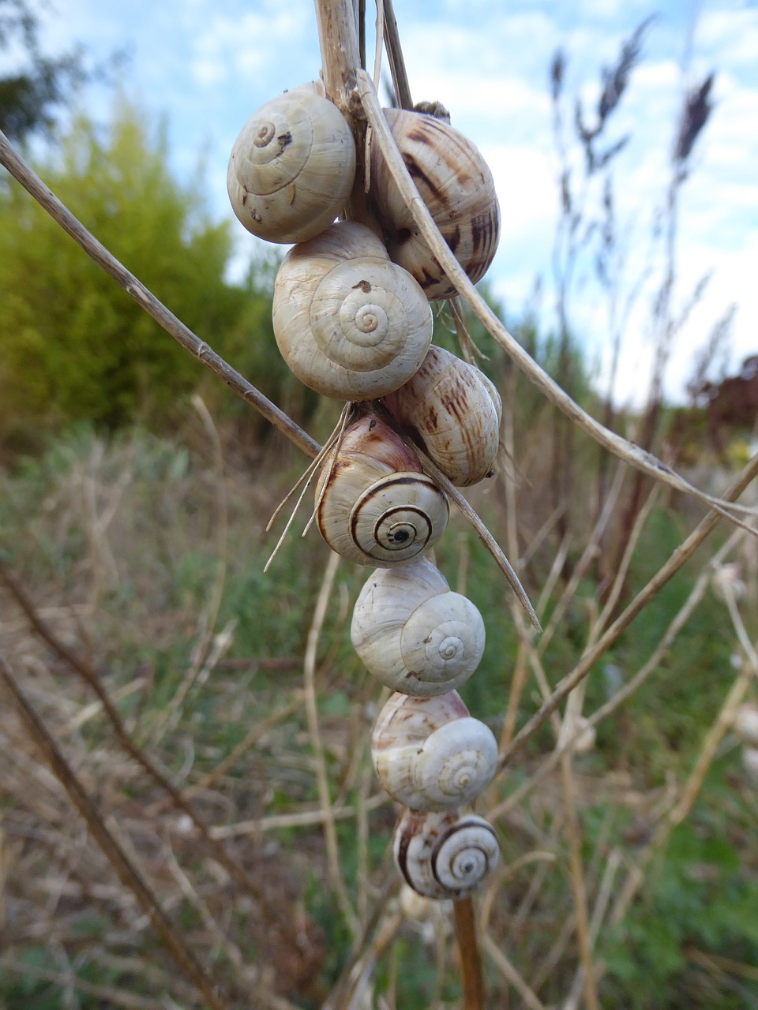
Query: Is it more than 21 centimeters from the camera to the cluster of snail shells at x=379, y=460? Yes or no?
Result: No
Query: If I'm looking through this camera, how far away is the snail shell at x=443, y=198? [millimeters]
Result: Approx. 82 millimeters
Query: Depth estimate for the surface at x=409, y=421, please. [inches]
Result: Approx. 3.5 inches
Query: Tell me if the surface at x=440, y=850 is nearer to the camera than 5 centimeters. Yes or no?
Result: No
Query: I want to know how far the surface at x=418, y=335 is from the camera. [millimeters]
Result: Approx. 79 millimeters
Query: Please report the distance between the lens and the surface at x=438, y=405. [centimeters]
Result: Approx. 8.4 centimeters
